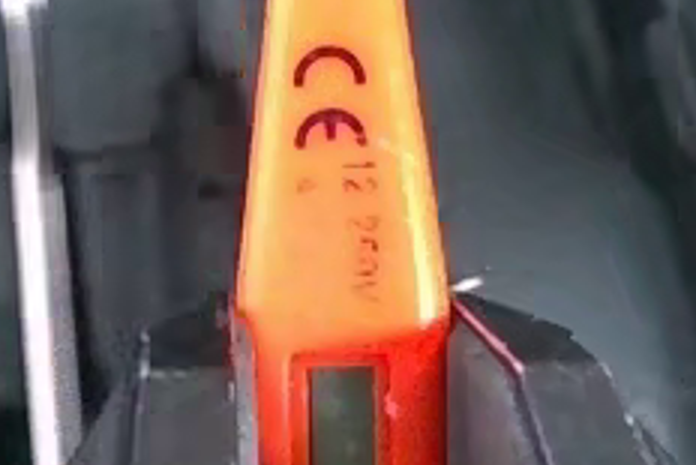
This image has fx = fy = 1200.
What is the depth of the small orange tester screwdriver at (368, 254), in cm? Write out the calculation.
Real span ≈ 1.5 cm
Edge pixels: (240, 257), (438, 253)
Span in pixels = √((438 − 240)² + (257 − 253)²) = 198 px
Depth = focal length × real span / span in pixels = 1200 × 1.5 / 198 = 9.1 cm
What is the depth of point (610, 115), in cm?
15.4
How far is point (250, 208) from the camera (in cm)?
9.2
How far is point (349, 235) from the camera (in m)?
0.090
